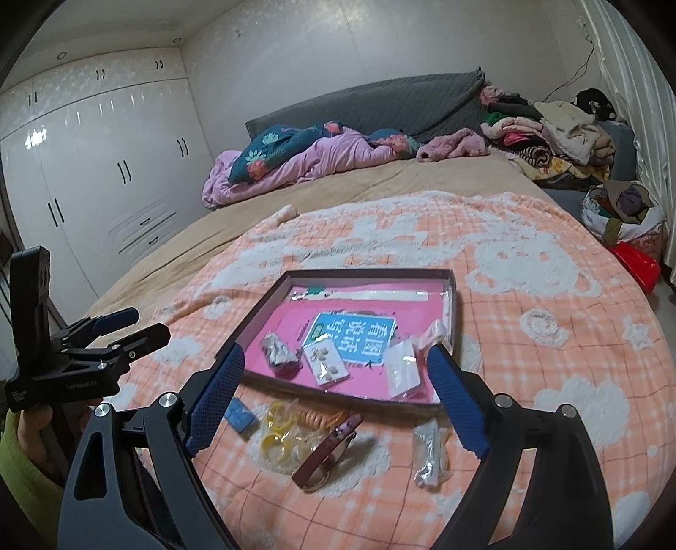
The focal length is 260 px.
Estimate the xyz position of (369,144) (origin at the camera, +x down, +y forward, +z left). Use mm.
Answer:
(-839, 1477, -209)

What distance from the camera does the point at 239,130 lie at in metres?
2.354

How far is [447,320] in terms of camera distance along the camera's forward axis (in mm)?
337

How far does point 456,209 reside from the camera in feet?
2.178

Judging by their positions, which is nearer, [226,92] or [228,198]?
[228,198]

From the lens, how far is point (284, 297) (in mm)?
487

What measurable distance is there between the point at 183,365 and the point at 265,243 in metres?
0.462

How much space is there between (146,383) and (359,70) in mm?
2456

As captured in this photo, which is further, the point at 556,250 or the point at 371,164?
the point at 371,164

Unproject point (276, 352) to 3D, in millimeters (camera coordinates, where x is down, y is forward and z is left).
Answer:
(98, 327, 78)

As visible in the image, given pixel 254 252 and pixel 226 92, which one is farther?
pixel 226 92

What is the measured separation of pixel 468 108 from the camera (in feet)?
4.810

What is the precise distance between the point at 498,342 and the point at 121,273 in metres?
2.546

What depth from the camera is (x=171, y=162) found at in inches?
83.85

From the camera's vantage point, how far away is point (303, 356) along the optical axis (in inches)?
13.78

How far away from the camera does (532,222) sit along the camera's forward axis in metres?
0.485

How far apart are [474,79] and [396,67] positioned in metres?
0.656
